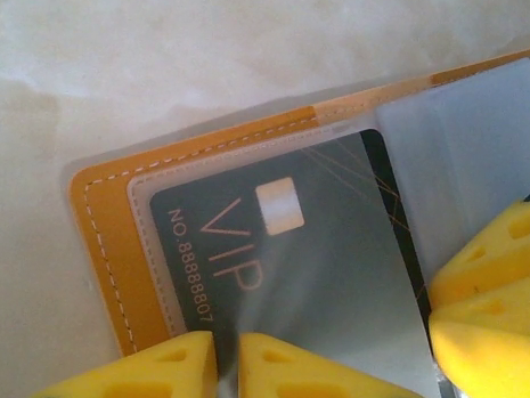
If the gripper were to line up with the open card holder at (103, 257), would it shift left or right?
I'd say left.
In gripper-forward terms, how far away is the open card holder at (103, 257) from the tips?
The open card holder at (103, 257): 0.7 centimetres.
